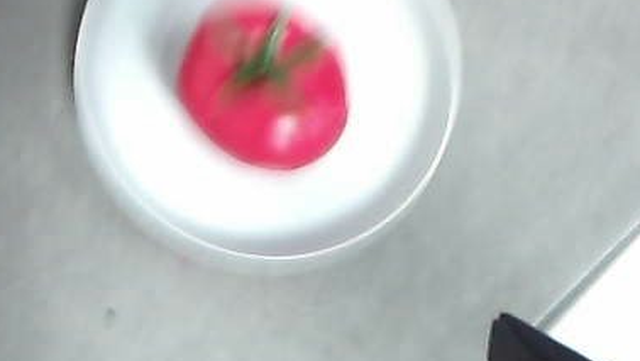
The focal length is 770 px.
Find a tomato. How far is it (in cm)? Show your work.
Pixel: (261, 87)
Endpoints: (202, 21), (329, 148)
Size in pixels = √((329 − 202)² + (148 − 21)²) = 180 px
True size ≈ 8.3 cm
Distance from the camera = focal length × true size / size in pixels = 770 × 8.3 / 180 = 35.5 cm
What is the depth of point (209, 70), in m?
0.345
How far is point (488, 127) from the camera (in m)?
0.403
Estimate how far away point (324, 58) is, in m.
0.346
